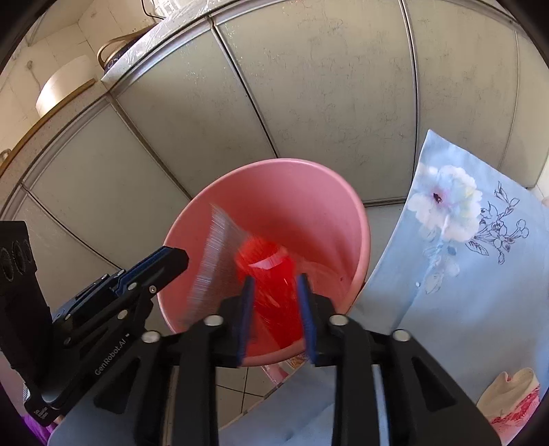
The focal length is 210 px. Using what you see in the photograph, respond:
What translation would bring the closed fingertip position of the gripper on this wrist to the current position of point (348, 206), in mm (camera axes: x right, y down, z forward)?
(67, -55, 58)

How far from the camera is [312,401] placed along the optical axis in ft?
0.327

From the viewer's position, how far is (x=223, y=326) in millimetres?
76

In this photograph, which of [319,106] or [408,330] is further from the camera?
[319,106]

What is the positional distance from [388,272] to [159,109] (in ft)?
2.034

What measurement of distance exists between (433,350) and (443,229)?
0.096 m

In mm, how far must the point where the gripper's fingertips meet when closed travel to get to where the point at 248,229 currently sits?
192

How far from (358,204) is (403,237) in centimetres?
4.8

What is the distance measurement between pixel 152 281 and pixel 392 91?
0.540m

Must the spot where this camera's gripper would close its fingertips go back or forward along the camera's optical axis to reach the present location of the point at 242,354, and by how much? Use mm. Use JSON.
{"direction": "back", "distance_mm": 61}

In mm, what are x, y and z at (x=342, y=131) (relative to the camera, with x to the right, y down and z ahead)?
(168, -238, 473)

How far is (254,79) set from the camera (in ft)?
1.271

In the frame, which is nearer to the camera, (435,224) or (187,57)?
(435,224)

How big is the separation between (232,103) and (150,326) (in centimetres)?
65.5

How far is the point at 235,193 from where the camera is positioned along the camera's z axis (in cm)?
27.7

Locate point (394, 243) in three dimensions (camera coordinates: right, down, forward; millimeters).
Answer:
(90, 13, 141)

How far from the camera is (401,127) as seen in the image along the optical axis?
1.387 feet

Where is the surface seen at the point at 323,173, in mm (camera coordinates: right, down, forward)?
(50, -54, 209)

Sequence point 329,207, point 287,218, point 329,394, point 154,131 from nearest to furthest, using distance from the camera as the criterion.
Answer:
point 329,394 < point 329,207 < point 287,218 < point 154,131

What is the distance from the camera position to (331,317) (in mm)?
79

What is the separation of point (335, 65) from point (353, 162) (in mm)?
278

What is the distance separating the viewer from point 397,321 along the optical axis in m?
0.113

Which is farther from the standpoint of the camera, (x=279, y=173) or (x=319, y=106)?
(x=319, y=106)

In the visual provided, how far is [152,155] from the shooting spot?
57.5cm

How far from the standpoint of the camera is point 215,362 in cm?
6.4

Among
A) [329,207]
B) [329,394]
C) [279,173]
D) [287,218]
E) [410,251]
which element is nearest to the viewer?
[329,394]

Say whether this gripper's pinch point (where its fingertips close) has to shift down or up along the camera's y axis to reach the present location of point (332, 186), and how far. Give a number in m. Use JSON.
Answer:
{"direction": "up", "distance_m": 0.076}
